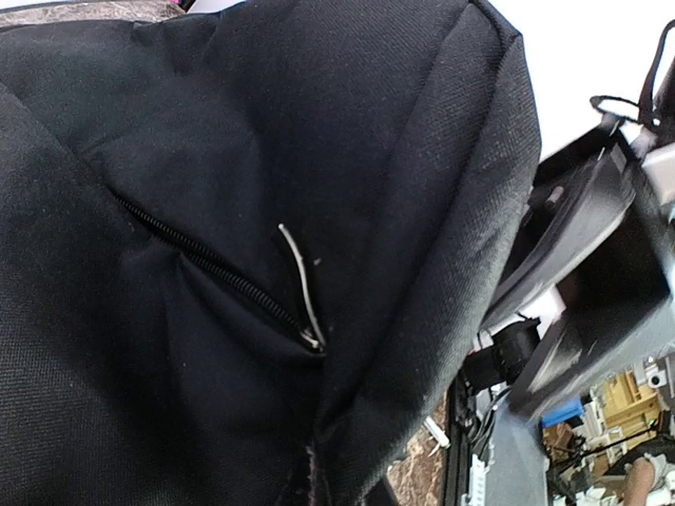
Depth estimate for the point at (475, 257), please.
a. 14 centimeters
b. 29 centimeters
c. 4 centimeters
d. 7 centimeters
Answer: d. 7 centimeters
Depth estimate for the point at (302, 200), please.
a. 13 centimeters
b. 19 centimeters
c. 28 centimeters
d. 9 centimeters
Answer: a. 13 centimeters
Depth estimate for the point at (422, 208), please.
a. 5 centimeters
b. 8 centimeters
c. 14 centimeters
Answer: b. 8 centimeters
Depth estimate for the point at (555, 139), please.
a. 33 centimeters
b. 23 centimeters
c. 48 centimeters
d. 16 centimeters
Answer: c. 48 centimeters
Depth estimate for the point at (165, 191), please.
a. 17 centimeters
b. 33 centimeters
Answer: a. 17 centimeters
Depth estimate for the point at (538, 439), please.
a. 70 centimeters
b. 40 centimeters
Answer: a. 70 centimeters
